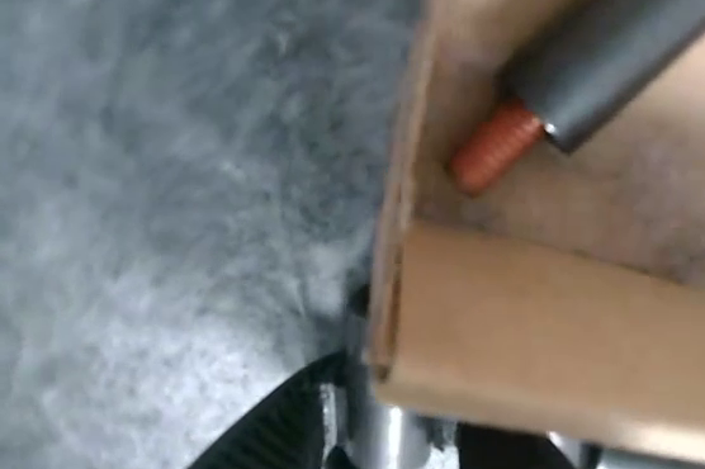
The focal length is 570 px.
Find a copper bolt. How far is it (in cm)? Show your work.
Pixel: (502, 137)
Edges: (458, 184), (530, 112)
Span in the image = √((530 − 458)² + (184 − 112)²) = 102 px
True span ≈ 1.6 cm
Depth = focal length × true span ÷ span in the image = 570 × 1.6 ÷ 102 = 8.9 cm
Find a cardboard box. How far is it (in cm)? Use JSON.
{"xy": [599, 301], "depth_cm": 8.9}
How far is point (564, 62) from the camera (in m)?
0.086
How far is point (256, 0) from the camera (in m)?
0.095
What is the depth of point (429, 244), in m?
0.093
